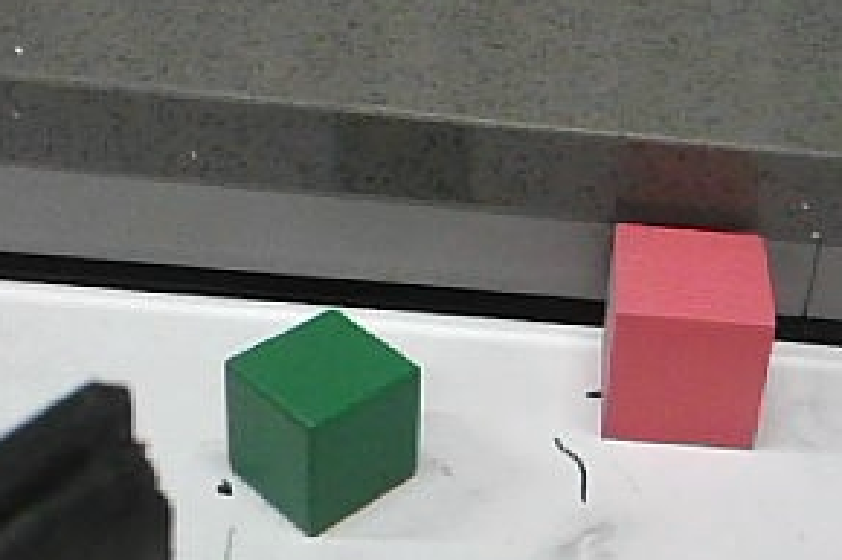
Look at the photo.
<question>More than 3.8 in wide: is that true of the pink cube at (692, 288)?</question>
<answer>no</answer>
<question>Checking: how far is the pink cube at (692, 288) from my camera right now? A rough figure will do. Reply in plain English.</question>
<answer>Roughly 21 in.</answer>
